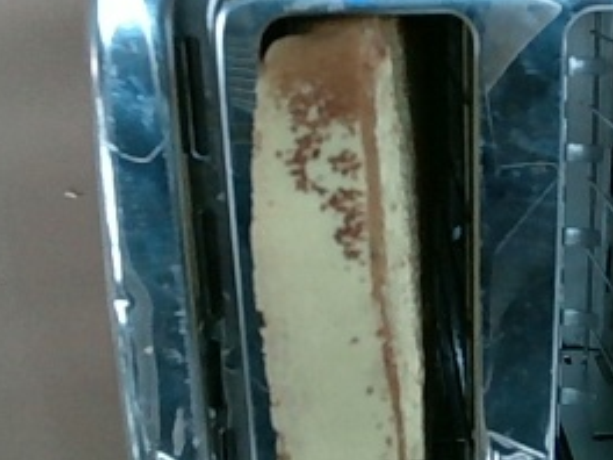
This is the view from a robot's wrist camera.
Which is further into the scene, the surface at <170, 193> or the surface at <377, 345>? The surface at <170, 193>.
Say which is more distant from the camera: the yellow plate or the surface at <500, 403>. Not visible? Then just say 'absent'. absent
